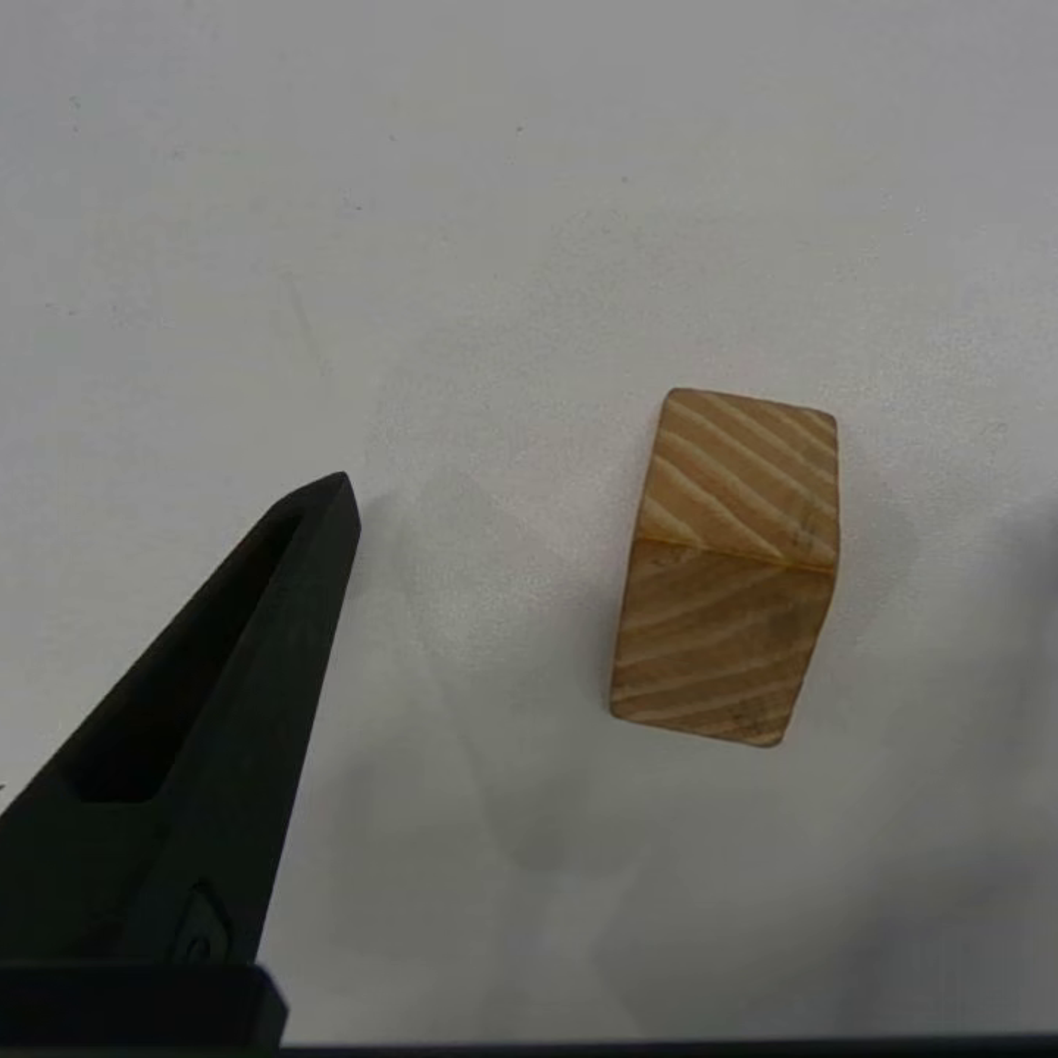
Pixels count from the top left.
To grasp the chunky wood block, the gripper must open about 2.4 centimetres.
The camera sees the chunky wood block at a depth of 11.5 centimetres.
